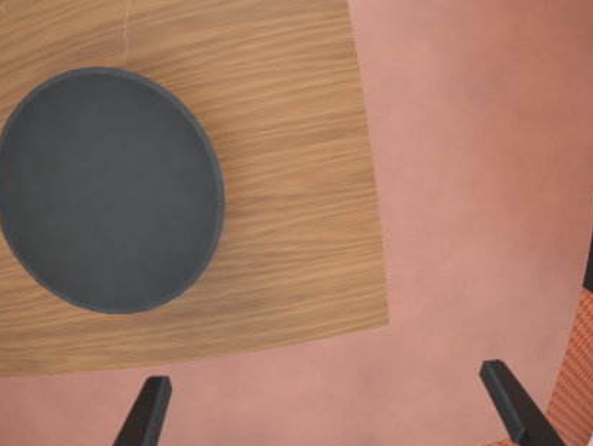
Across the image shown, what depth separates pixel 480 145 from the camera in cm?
20.3

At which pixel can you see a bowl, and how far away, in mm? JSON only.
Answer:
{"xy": [107, 190], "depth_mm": 189}

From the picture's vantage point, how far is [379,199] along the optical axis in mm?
209

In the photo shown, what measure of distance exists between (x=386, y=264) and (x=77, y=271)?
0.164 metres

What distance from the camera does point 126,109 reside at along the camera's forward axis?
17.4 centimetres

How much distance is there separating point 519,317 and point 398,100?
0.541 feet

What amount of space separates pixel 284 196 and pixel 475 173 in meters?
0.103

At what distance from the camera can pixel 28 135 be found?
0.547 feet

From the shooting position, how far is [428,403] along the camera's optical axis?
261 millimetres

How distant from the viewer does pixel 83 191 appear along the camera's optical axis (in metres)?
0.188

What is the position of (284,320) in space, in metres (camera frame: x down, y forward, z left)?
(0.054, 0.225, 0.007)

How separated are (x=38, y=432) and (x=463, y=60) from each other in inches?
14.83

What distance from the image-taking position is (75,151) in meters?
0.181

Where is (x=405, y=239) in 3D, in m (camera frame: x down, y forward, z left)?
(0.009, 0.217, -0.058)

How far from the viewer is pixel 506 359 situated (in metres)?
0.255
